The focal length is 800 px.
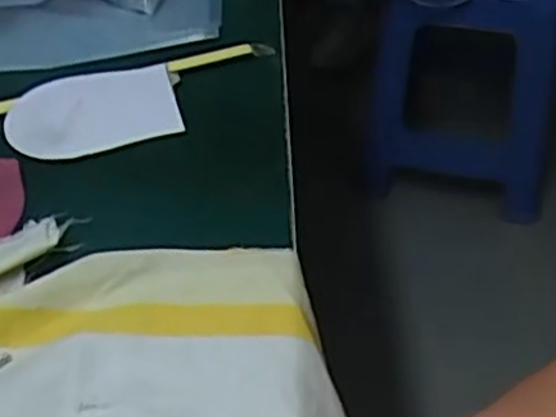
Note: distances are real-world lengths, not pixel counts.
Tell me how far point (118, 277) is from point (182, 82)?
164 millimetres

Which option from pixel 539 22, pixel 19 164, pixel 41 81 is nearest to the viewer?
pixel 19 164

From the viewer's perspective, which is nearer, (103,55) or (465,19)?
(103,55)

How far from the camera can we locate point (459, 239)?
5.249 ft

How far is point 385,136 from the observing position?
156.5 cm

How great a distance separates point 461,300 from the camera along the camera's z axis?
5.565ft

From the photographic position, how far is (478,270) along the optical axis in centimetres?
164.7

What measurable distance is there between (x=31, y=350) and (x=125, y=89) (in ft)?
0.64

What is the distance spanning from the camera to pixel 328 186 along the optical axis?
159.5cm

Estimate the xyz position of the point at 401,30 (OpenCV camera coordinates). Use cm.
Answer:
(21.3, -30.8, 137.4)

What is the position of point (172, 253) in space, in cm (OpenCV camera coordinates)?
(-4.9, 2.1, 37.8)

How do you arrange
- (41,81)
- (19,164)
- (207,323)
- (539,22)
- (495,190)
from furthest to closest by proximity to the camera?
(495,190) > (539,22) > (41,81) > (19,164) > (207,323)

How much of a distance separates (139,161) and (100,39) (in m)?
0.13

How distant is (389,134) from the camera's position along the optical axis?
5.114ft

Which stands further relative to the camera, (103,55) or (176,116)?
(103,55)

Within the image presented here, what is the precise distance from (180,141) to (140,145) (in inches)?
0.88

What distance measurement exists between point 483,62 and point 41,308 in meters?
1.19

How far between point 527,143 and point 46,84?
46.59 inches

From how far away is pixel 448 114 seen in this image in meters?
1.50

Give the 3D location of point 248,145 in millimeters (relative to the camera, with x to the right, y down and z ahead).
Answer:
(-17, -36, 458)

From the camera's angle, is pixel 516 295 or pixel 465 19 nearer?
pixel 465 19

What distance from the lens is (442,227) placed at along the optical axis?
158.7 cm

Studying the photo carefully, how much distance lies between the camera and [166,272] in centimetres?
37.2
